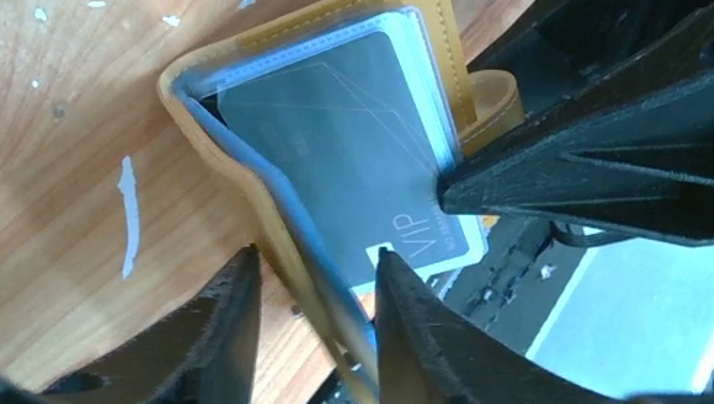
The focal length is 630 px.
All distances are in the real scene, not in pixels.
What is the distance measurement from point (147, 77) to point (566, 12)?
120 mm

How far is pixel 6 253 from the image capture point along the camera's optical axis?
0.146 metres

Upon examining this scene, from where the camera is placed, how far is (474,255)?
0.190 m

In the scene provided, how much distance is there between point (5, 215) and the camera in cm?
14.4

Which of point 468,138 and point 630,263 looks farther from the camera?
point 630,263

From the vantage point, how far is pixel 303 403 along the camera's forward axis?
0.786 ft

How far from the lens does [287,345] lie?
0.226 m

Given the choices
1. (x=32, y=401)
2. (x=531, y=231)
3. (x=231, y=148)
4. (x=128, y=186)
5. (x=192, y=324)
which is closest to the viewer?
(x=32, y=401)

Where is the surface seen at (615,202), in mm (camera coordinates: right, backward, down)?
(76, -189, 0)

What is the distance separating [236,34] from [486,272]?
19.3cm

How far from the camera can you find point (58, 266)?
15.7 cm

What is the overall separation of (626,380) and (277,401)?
41.3 cm

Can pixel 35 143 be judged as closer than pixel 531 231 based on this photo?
Yes

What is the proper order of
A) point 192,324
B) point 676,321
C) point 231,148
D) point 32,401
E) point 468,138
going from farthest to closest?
point 676,321, point 468,138, point 231,148, point 192,324, point 32,401

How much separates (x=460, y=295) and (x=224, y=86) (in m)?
0.189

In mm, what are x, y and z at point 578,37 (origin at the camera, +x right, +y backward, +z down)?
(66, -189, -49)

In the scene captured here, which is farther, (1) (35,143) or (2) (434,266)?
(2) (434,266)

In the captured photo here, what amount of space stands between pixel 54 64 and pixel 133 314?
7.2cm

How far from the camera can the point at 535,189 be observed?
181 millimetres

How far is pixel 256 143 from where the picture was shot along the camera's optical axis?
0.545 ft

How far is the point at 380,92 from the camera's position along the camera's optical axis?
166 millimetres

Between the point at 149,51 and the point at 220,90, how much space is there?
0.077ft

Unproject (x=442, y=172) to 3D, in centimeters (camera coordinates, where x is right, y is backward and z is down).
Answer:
(2.4, -18.2, -0.9)
